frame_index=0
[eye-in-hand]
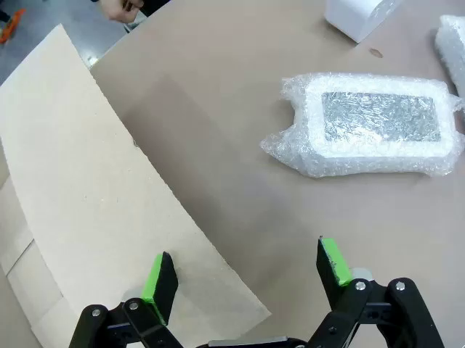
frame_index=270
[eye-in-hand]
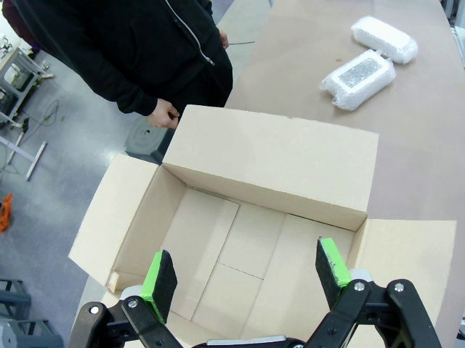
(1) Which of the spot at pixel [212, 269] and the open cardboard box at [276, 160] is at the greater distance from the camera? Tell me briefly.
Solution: Farther: the spot at pixel [212, 269]
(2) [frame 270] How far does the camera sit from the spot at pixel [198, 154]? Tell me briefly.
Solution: That's 43.5 cm.
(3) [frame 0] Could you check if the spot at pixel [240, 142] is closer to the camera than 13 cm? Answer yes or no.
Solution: No
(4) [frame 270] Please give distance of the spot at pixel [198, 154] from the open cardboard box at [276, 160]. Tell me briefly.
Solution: ~13.2 cm
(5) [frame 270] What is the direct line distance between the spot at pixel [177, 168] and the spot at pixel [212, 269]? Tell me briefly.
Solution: About 19.4 cm.
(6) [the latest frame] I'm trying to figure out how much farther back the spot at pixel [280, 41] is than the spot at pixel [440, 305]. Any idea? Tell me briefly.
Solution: Roughly 45.0 cm.
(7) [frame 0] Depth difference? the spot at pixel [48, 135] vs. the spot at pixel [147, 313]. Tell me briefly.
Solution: It's 9.9 cm farther away.
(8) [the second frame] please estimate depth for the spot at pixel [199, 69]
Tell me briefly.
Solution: Looks like 74.3 cm.
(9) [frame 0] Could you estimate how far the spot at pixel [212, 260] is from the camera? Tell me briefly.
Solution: Approximately 16.5 cm.
